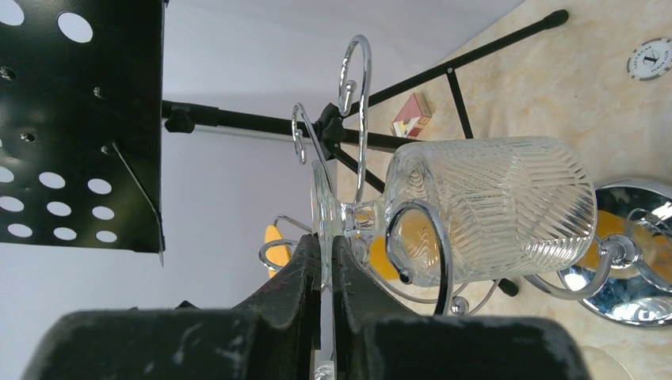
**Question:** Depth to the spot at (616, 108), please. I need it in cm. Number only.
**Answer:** 36.1

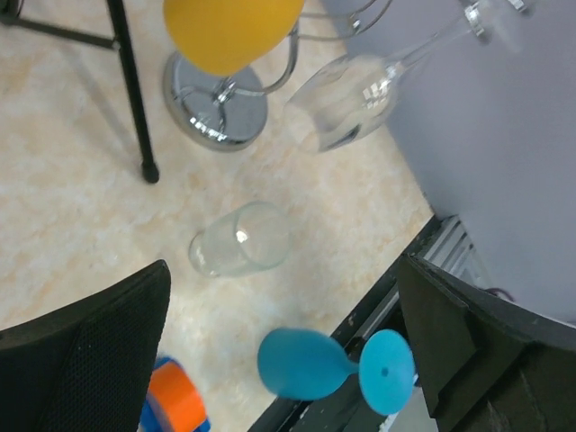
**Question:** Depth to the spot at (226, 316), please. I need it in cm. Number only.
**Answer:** 45.9

